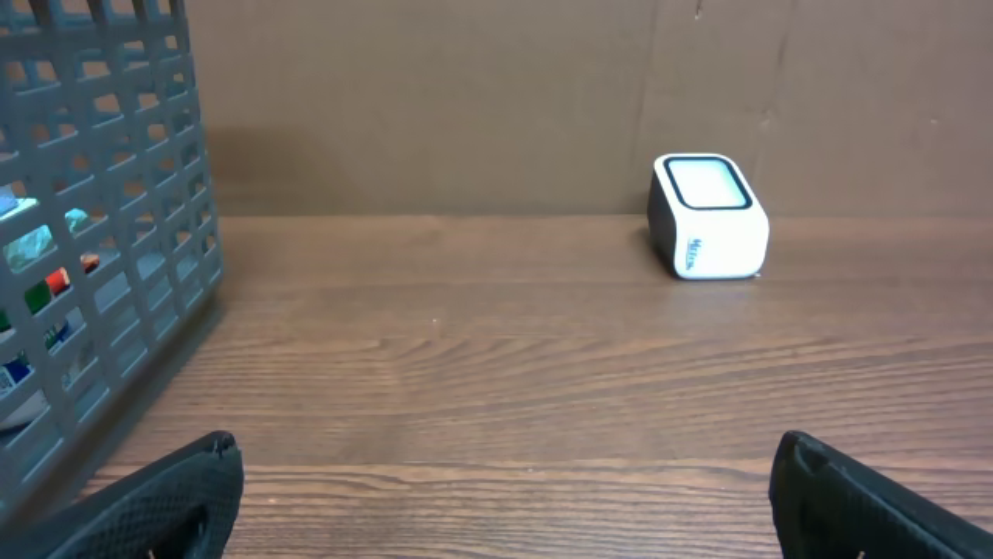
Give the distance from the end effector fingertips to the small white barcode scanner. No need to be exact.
~42 cm
